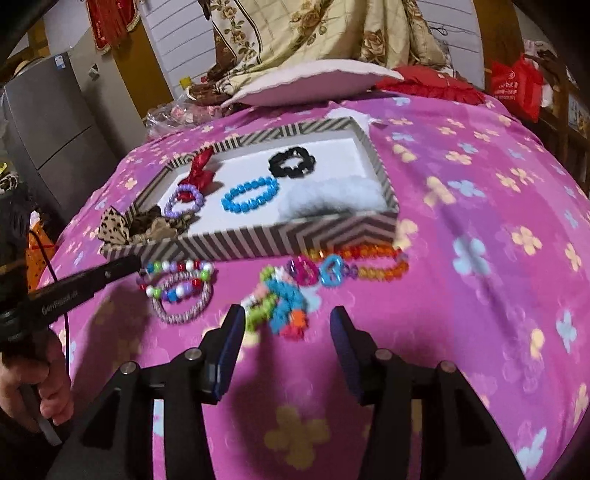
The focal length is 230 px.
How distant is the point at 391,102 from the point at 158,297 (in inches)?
20.81

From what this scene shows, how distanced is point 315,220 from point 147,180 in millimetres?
478

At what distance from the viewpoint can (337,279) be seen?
0.513ft

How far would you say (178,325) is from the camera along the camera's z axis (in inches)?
6.53

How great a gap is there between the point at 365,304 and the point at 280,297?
2.28 inches

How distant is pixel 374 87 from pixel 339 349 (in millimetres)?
729

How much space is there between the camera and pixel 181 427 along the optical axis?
43 millimetres

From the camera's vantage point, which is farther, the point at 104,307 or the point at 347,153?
the point at 347,153

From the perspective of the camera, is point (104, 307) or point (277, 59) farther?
point (277, 59)

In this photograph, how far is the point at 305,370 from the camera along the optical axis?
123 millimetres

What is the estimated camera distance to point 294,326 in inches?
5.33

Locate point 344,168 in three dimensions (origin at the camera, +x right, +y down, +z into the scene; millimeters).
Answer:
(72, -99, 250)

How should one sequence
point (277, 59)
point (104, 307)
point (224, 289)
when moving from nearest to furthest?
point (224, 289), point (104, 307), point (277, 59)

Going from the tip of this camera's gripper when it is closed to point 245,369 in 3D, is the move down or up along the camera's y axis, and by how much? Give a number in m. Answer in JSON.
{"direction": "down", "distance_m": 0.040}

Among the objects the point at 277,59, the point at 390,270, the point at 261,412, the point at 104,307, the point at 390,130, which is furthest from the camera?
the point at 277,59

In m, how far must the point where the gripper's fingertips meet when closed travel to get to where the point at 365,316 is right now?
0.052

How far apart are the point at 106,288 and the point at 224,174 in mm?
240

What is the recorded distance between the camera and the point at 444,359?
0.100 meters

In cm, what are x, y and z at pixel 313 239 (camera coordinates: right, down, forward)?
(2.2, -0.9, 16.5)

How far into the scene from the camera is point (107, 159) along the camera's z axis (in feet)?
3.522

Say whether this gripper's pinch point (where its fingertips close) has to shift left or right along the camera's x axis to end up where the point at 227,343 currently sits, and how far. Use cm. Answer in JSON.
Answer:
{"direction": "left", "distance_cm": 2.5}

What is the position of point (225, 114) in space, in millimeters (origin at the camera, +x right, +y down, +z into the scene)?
(-249, -579, 800)

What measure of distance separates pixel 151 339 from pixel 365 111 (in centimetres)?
50.0

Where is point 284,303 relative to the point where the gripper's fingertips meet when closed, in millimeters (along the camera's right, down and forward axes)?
(-2, -3, 18)

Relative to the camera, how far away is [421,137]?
27.8 cm

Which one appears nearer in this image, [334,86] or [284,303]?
[284,303]

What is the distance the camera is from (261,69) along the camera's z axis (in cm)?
72.7
